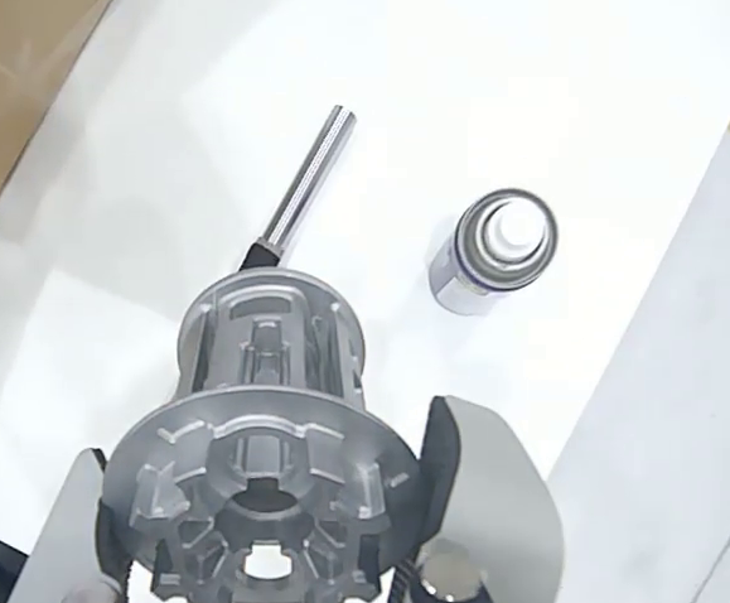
Out of the point at (218, 337) and the grey metal casting at (256, 463), closest to the camera is the grey metal casting at (256, 463).
Measured from the camera, the farther of the point at (303, 312) and the point at (97, 487) is the point at (303, 312).
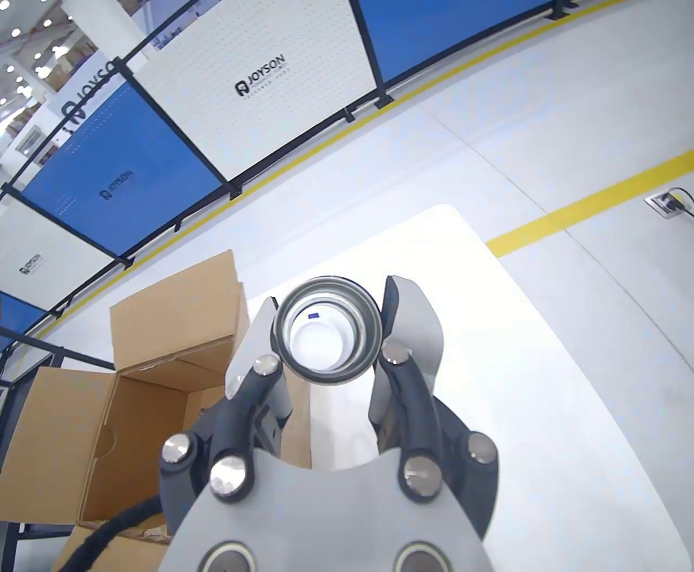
Out of the point at (537, 138) and the can at (325, 337), closest to the camera is the can at (325, 337).
Measured from the camera, the farther of the point at (236, 215) and the point at (205, 521) is the point at (236, 215).
